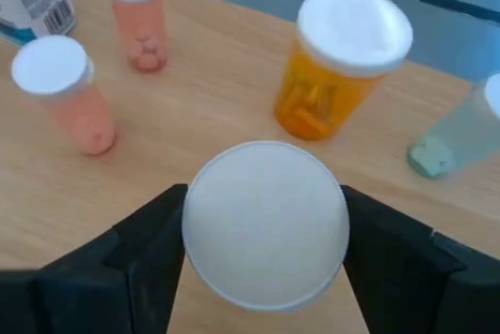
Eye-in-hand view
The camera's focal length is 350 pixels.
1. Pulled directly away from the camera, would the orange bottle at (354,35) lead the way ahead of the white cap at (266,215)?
Yes.
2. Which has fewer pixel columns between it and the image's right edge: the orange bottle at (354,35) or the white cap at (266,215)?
The orange bottle.
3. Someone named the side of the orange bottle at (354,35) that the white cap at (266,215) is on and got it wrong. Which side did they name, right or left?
Right.
